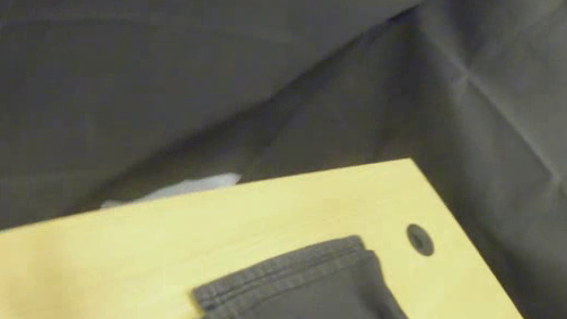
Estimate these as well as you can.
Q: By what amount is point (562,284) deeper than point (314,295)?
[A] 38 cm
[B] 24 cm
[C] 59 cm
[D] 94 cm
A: [B]
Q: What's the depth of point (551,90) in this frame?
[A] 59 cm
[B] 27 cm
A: [A]
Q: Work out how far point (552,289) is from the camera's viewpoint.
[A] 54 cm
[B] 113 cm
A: [A]
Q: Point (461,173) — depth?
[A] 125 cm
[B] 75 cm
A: [B]
